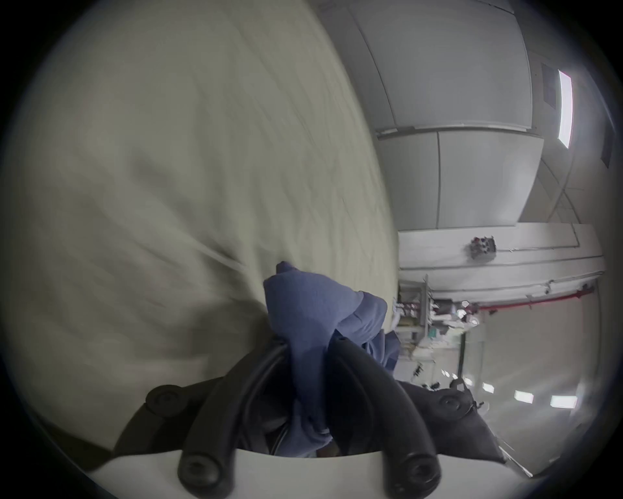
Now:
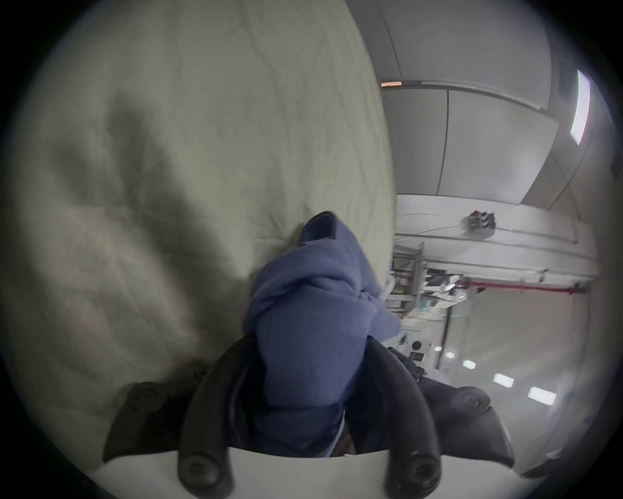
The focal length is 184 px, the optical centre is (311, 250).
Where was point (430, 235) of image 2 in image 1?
[434, 267]
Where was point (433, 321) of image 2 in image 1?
[448, 350]
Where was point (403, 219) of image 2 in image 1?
[407, 254]
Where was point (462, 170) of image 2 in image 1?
[457, 203]
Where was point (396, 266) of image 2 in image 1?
[403, 300]
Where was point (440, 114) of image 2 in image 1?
[432, 155]
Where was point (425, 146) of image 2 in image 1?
[421, 186]
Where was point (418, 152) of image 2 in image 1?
[415, 192]
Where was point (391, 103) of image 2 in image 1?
[387, 150]
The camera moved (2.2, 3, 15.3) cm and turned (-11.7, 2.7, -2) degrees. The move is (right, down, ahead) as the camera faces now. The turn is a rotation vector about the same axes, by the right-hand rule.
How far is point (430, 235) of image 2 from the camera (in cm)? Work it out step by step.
Same point in image 1: (434, 267)
Lens distortion: too large to triangulate
Depth ≈ 213.0 cm
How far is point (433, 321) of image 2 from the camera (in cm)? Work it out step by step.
Same point in image 1: (448, 350)
Lens distortion: too large to triangulate
Depth ≈ 450.3 cm
